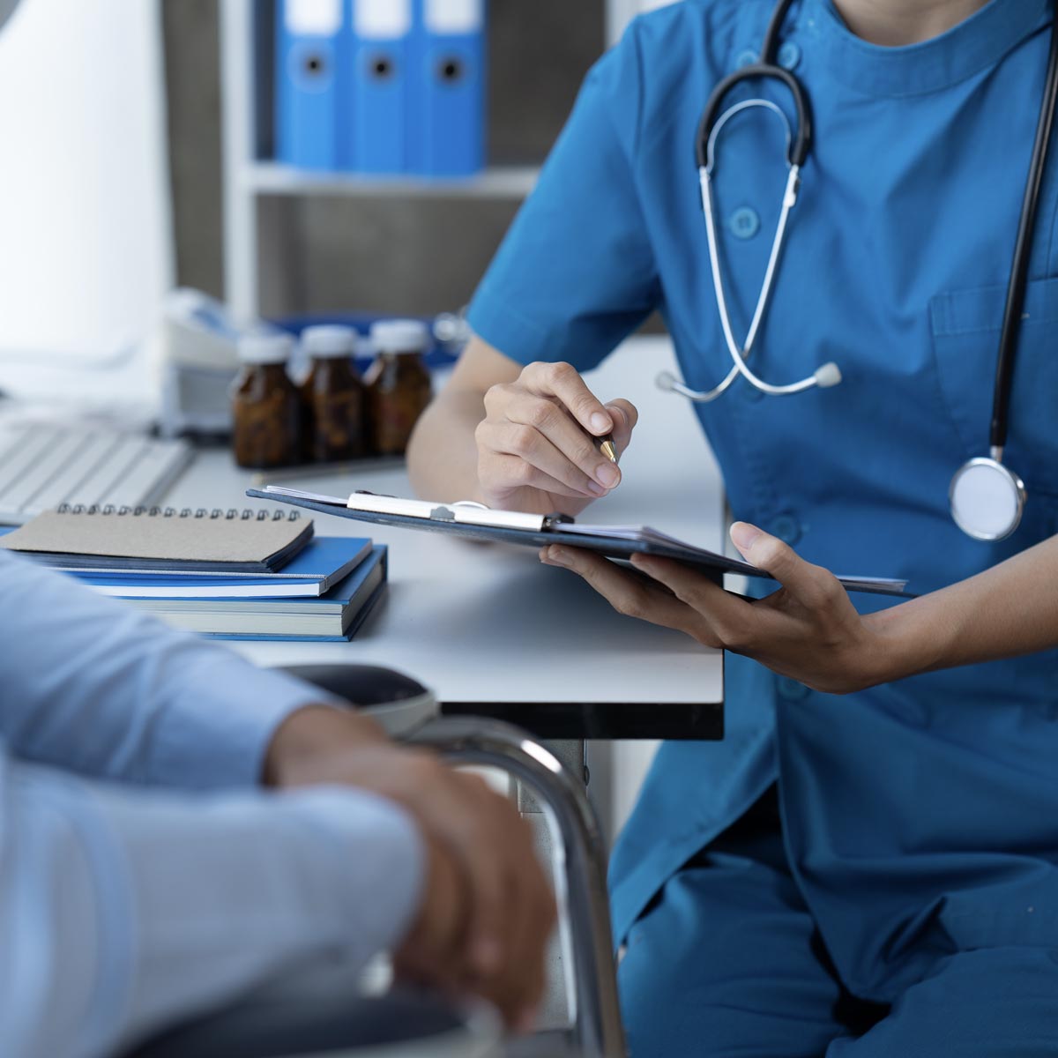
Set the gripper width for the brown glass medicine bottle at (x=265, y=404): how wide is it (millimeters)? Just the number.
50
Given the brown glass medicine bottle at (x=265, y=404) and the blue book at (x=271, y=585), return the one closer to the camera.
blue book
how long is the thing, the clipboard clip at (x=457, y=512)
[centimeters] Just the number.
11.4
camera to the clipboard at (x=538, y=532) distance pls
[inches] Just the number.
40.7
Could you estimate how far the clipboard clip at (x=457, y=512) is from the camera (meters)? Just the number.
1.075
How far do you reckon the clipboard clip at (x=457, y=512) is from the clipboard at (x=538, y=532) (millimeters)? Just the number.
59
